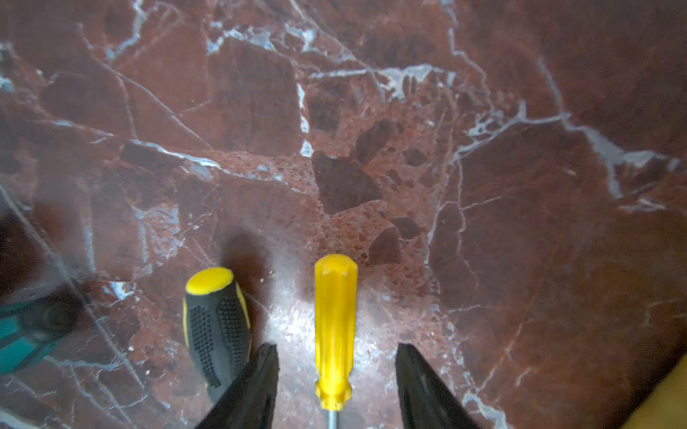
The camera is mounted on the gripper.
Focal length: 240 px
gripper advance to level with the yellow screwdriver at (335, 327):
0.6cm
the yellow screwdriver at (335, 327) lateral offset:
left by 0.1cm
